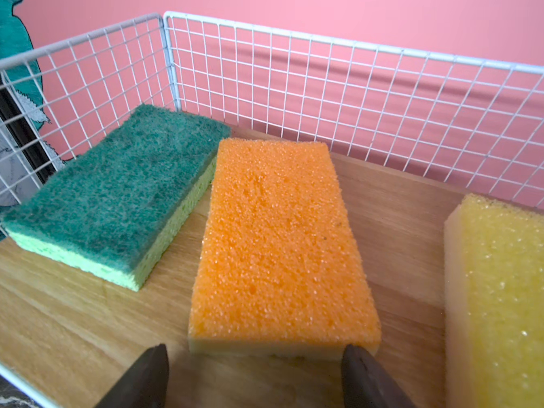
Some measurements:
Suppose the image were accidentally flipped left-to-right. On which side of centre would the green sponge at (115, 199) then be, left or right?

Right.

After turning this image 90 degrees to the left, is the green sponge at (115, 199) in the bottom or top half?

Bottom.

